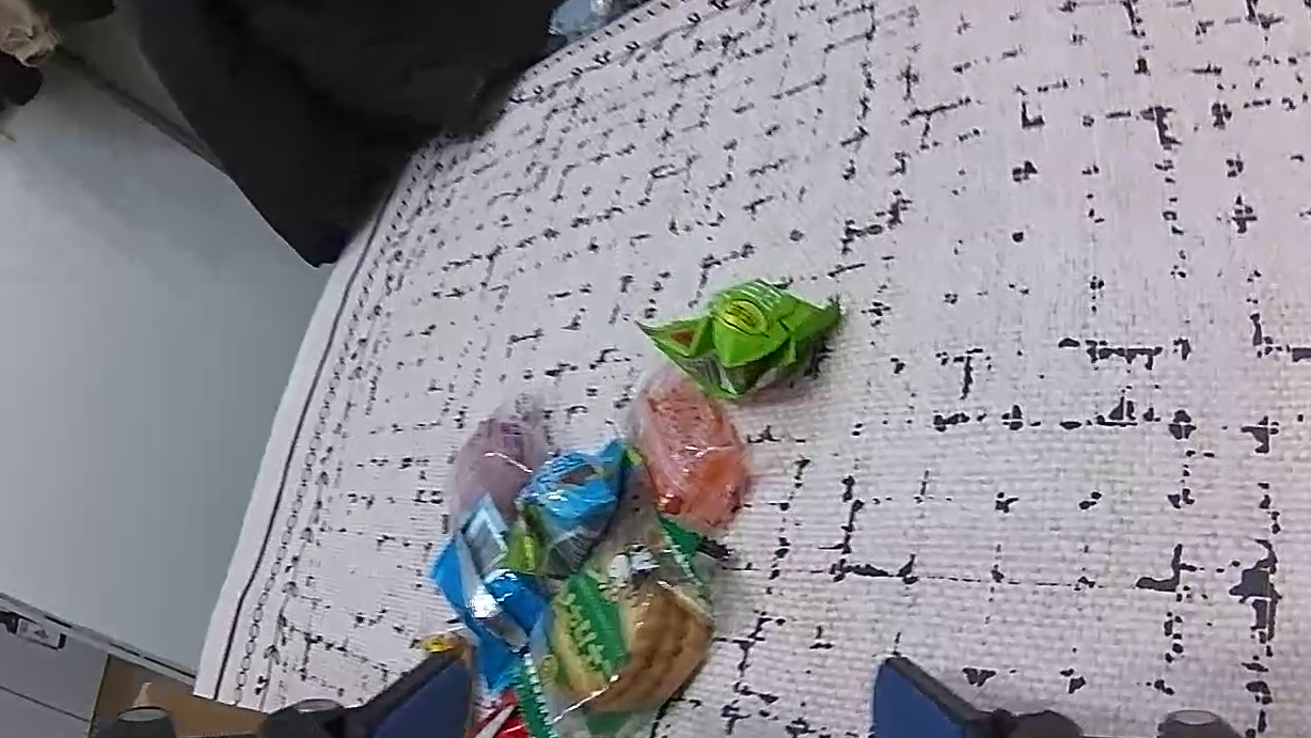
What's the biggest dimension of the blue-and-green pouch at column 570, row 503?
0.045m.
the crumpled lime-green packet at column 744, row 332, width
0.032m.
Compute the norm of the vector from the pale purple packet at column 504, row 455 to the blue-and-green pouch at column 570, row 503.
0.065m.
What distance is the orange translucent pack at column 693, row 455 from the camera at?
0.235m.
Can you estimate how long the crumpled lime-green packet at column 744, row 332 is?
0.055m.
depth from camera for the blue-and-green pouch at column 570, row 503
0.248m.
